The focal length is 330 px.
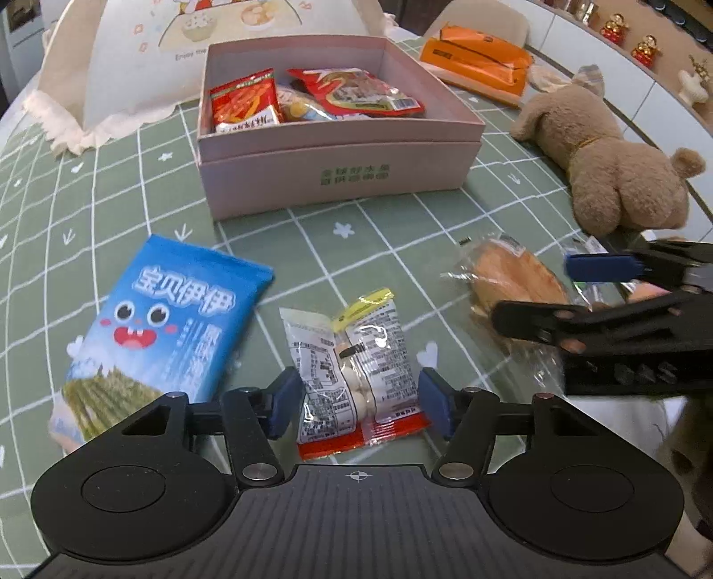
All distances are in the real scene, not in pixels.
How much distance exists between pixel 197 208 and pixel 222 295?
8.6cm

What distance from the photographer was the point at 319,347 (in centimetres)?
14.9

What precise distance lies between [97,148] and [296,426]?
0.326 metres

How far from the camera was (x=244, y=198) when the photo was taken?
199mm

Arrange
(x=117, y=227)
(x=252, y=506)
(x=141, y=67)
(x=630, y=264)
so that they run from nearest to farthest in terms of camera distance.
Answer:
(x=252, y=506), (x=630, y=264), (x=117, y=227), (x=141, y=67)

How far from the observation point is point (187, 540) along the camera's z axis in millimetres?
38

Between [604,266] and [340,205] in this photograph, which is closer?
[604,266]

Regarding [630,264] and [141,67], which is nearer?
[630,264]

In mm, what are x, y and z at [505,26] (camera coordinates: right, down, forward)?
(516, -938, 789)

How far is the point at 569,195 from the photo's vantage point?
29.9cm

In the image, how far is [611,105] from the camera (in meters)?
0.694

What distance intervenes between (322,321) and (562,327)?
0.108m

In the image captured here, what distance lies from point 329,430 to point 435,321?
9.1 cm

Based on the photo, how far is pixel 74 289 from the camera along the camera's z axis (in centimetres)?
16.5

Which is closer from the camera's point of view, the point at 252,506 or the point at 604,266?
the point at 252,506

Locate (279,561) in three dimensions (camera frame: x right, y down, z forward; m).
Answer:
(-0.012, 0.041, 0.038)

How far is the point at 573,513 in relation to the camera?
4.1cm

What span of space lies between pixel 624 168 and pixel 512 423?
0.923 ft

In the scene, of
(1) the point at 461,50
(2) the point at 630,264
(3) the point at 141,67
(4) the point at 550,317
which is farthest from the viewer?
(1) the point at 461,50

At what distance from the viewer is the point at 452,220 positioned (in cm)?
24.1

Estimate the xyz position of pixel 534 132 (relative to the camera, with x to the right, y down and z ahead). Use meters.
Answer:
(0.208, -0.191, 0.316)

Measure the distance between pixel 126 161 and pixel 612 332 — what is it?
35.7 centimetres

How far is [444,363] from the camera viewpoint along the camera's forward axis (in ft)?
0.599
